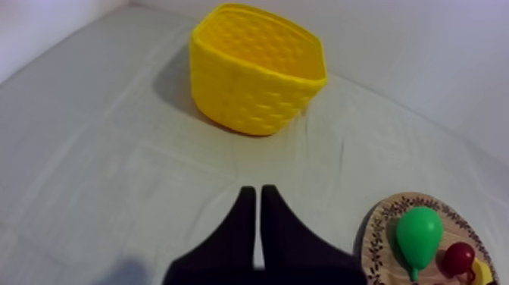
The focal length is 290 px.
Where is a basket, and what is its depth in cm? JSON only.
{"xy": [256, 71], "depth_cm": 34.0}
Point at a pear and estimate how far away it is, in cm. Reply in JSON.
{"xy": [417, 234], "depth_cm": 32.3}
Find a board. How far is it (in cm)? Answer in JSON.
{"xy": [377, 242], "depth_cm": 34.8}
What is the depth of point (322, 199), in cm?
38.8
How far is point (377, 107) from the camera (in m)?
0.632
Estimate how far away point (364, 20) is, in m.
0.571
